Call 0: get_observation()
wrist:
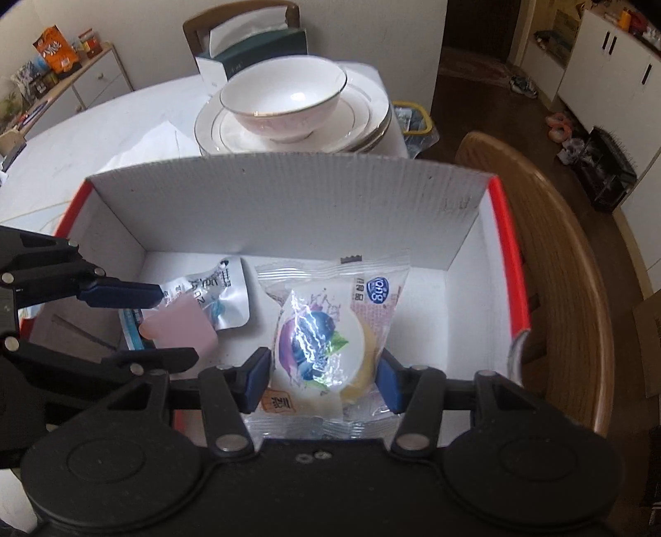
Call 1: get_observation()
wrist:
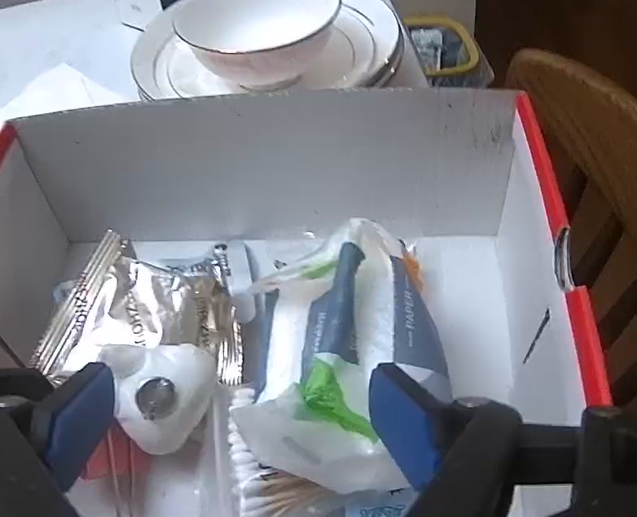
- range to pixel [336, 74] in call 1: 412 mm
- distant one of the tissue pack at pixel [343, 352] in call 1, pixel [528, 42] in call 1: Pixel [528, 42] in call 1
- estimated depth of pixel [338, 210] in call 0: 191 mm
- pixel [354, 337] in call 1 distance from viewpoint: 206 mm
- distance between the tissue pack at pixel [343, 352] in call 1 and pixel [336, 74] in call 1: 266 mm
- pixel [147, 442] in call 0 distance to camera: 49 mm
